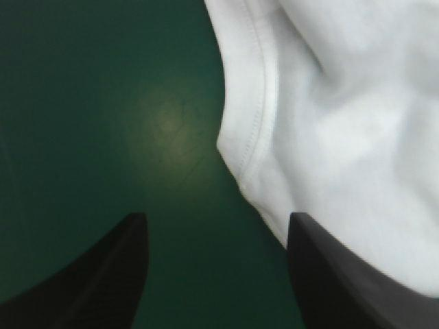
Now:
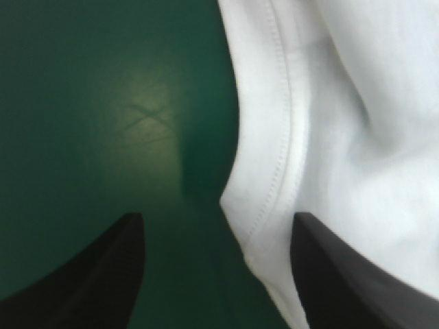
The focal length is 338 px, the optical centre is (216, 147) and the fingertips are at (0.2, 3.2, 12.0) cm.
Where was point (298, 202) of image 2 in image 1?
[274, 136]
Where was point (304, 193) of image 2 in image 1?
[278, 127]
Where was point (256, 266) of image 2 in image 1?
[248, 192]
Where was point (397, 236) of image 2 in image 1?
[357, 156]
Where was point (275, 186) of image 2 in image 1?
[256, 126]
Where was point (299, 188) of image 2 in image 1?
[274, 124]
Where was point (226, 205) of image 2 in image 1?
[221, 147]
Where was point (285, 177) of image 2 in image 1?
[263, 117]
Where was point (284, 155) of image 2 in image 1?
[261, 101]
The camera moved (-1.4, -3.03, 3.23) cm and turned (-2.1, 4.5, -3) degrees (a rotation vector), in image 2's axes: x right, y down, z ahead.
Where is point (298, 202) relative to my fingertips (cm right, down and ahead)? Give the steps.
In image 1: (274, 136)
Lens distortion: small
Without the rotation = (274, 136) rotated by (2.1, -4.5, 3) degrees = (248, 126)
Parallax in y = 126 - 202 = -76 px
Pixels from centre = 126 - 147 = -21 px
Depth = (focal length * move down - pixels from centre * move ahead) / parallax = (338 * (-3.03) - (-21) * 3.23) / (-76) = (-1024.14 - (-67.83)) / (-76) = -956.31 / (-76) = 12.6 cm
Right of the camera = (x - centre x) * depth / focal length = (298 - 216) * 12.6 / 338 = 3.1 cm
Down from the camera = (y - centre y) * depth / focal length = (202 - 147) * 12.6 / 338 = 2.1 cm
From the fingertips = (right, down, depth) - fingertips = (3.1, 2.1, 12.6) - (0.2, 3.2, 12.0) = (2.9, -1.1, 0.6) cm
Between the fingers? maybe
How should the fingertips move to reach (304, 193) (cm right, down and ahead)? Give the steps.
In image 1: (278, 127)
Lens distortion: small
Without the rotation = (278, 127) rotated by (2.1, -4.5, 3) degrees = (252, 117)
Parallax in y = 117 - 193 = -76 px
Pixels from centre = 117 - 147 = -30 px
Depth = (focal length * move down - pixels from centre * move ahead) / parallax = (338 * (-3.03) - (-30) * 3.23) / (-76) = (-1024.14 - (-96.9)) / (-76) = -927.24 / (-76) = 12.2 cm
Right of the camera = (x - centre x) * depth / focal length = (304 - 216) * 12.2 / 338 = 3.2 cm
Down from the camera = (y - centre y) * depth / focal length = (193 - 147) * 12.2 / 338 = 1.7 cm
From the fingertips = (right, down, depth) - fingertips = (3.2, 1.7, 12.2) - (0.2, 3.2, 12.0) = (3.0, -1.5, 0.2) cm
Between the fingers? maybe
